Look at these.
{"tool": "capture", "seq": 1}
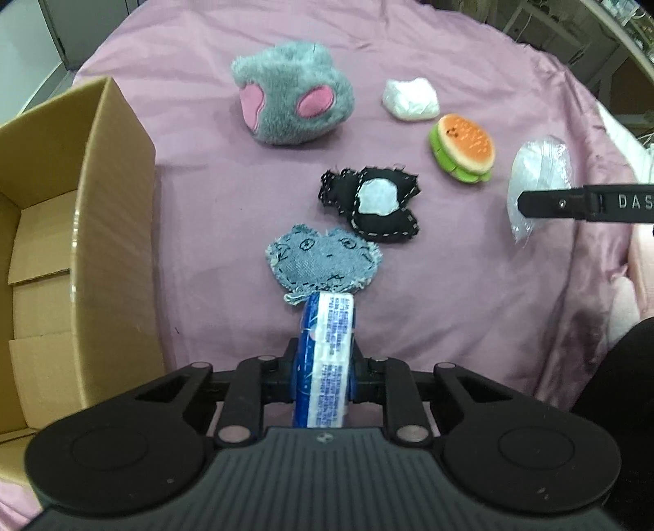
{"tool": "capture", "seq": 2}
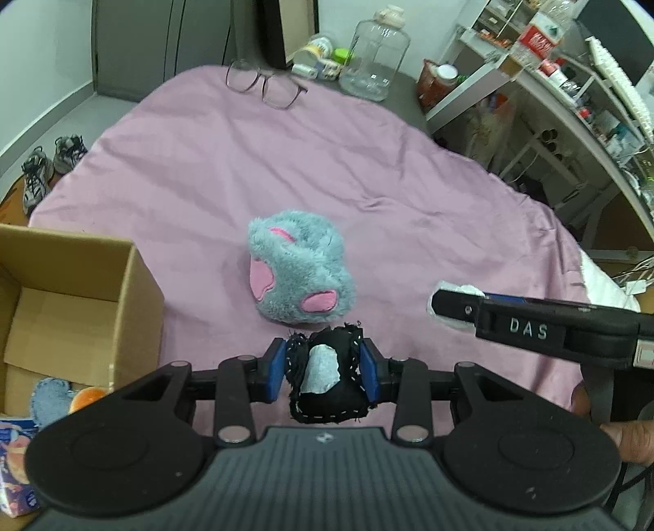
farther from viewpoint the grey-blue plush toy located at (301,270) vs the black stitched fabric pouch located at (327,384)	grey-blue plush toy
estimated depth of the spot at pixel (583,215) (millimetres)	962
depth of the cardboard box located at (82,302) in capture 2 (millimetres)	188
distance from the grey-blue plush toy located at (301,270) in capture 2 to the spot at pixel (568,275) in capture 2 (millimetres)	526
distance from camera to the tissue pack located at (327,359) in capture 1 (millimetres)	105
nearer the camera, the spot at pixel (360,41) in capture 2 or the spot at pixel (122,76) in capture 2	spot at pixel (360,41) in capture 2
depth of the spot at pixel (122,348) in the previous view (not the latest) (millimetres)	105
